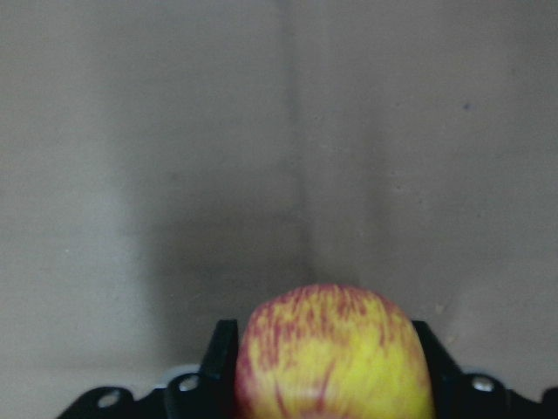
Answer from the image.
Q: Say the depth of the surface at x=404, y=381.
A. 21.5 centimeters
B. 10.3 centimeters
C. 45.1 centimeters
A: B.
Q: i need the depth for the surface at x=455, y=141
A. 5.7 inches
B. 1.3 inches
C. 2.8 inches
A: A.
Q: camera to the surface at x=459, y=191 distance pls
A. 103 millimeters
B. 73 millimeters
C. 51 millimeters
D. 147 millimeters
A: D.
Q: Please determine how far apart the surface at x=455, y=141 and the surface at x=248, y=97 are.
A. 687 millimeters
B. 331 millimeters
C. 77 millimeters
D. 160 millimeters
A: C.
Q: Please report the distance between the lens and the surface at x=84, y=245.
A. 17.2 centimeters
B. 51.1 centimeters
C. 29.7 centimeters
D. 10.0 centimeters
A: A.
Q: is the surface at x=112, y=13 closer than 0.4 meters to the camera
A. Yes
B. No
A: A.
